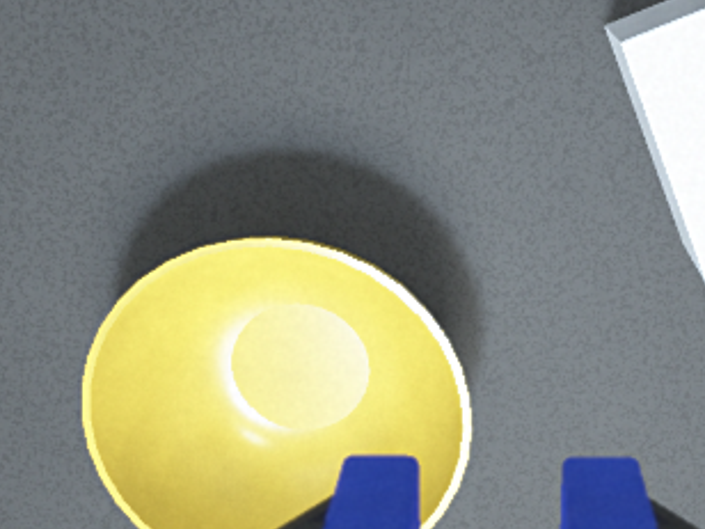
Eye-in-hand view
Q1. i need the depth for the bowl at pixel 266,392
Options: 44.4 cm | 22.0 cm
A1. 44.4 cm

Q2. Length of the straight line joining pixel 259,230 and the bowl at pixel 266,392?
Options: 4.6 cm | 7.2 cm
A2. 7.2 cm

Q3. How far apart are pixel 479,225 and pixel 8,342 in real space, point to point?
Options: 20.9 cm | 3.9 cm | 6.8 cm | 12.0 cm
A3. 20.9 cm

